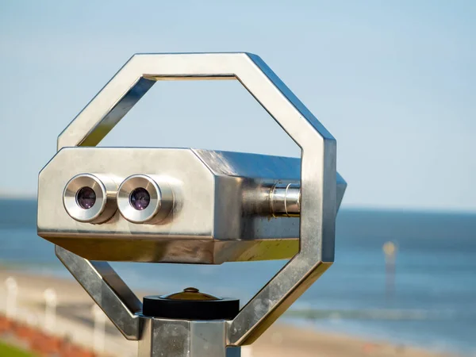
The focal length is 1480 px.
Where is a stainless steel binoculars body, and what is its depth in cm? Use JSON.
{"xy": [192, 196], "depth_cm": 177.2}
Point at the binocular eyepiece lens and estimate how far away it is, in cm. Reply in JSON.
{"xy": [90, 197], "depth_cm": 183.7}
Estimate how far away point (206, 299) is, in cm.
190.5
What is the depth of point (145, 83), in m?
2.006
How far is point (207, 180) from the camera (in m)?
1.762
